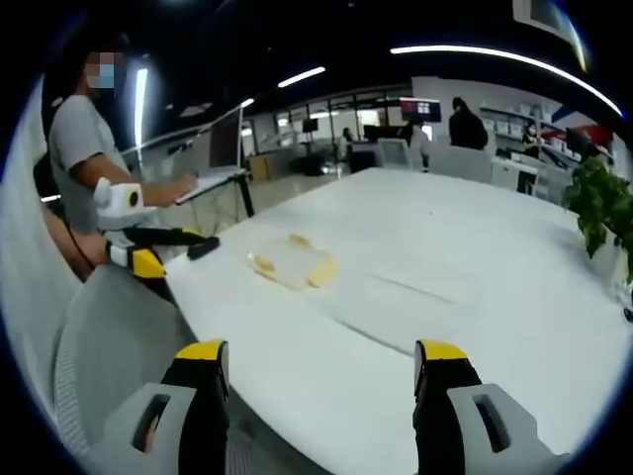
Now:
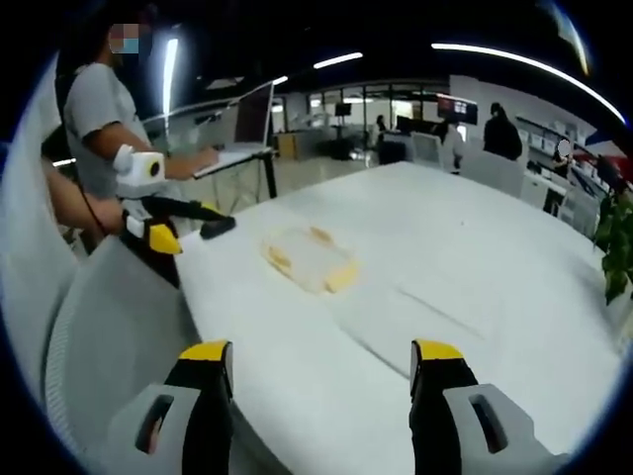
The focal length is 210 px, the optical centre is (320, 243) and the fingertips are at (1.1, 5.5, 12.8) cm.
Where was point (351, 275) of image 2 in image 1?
[332, 271]
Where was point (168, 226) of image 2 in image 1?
[152, 252]
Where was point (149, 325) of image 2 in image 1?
[151, 337]
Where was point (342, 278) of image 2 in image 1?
[324, 275]
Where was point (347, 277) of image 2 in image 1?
[328, 273]
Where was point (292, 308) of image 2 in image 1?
[280, 305]
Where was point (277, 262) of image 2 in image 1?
[262, 269]
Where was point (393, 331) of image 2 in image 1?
[376, 311]
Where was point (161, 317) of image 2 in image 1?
[161, 330]
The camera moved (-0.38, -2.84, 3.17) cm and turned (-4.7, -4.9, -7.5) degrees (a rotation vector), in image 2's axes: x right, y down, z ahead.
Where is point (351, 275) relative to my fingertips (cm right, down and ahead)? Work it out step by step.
In image 1: (332, 271)
Lens distortion: small
Corrected for the turn = (332, 271) rotated by (4.7, 4.9, 7.5) degrees = (347, 256)
Parallax in y = 256 - 275 = -19 px
Pixels from centre = 256 - 243 = 13 px
Depth = (focal length · move down - pixels from centre · move ahead) / parallax = (210 · (-2.84) - 13 · 3.17) / (-19) = (-596.4 - 41.21) / (-19) = -637.61 / (-19) = 33.6 cm
Right of the camera ≈ 5.1 cm
Down from the camera ≈ 5.2 cm
From the fingertips = (right, down, depth) - fingertips = (5.1, 5.2, 33.6) - (1.1, 5.5, 12.8) = (4.0, -0.3, 20.8) cm
Between the fingers? no
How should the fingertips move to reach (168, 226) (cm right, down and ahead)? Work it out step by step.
In image 1: (152, 252)
Lens distortion: too large to triangulate
Depth ≈ 21.2 cm
Right of the camera ≈ -19.0 cm
Down from the camera ≈ -2.2 cm
From the fingertips = (right, down, depth) - fingertips = (-19.0, -2.2, 21.2) - (1.1, 5.5, 12.8) = (-20.1, -7.7, 8.4) cm
Between the fingers? no
